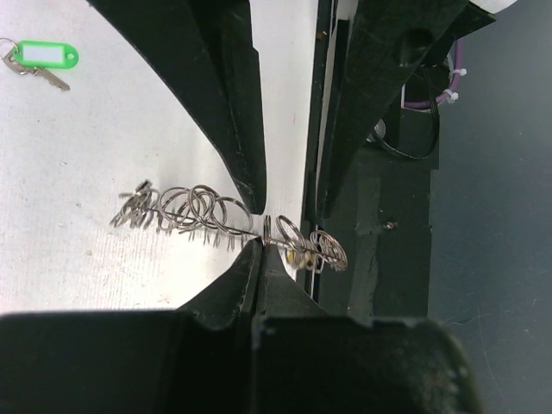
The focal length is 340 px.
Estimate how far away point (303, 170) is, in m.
0.35
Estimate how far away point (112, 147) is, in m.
0.30
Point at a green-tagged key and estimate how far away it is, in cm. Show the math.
Position in the image: (33, 53)
Endpoints: (45, 66), (46, 41)
Size in the image = √((46 - 45)² + (66 - 41)²) = 25 px
Physical size ≈ 2.2 cm
Depth = focal length × physical size / size in the image = 340 × 2.2 / 25 = 29.9 cm
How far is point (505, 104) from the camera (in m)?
0.42
